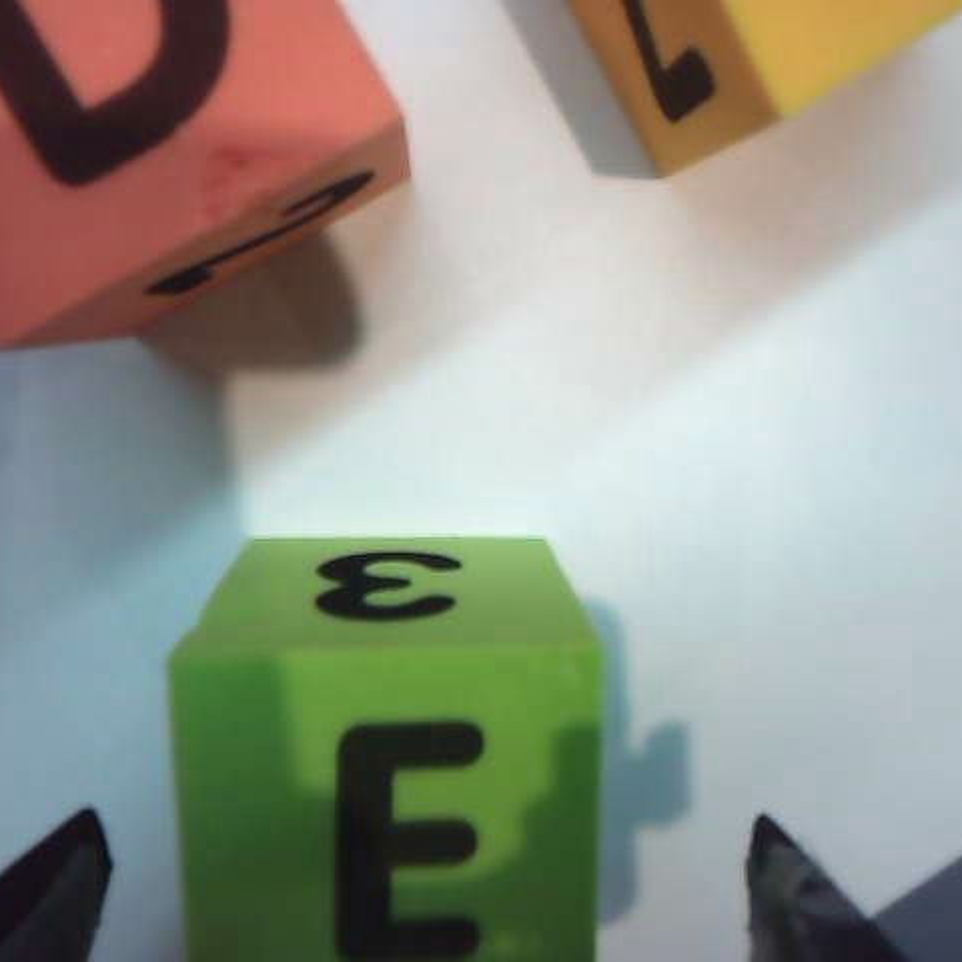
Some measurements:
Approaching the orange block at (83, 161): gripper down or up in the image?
Up
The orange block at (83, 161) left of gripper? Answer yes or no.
Yes
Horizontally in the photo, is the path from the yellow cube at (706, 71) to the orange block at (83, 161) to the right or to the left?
Left
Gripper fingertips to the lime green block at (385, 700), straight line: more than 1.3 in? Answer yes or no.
No
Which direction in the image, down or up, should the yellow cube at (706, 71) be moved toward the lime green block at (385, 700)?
Down
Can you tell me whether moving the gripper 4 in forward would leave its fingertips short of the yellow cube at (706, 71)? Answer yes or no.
No
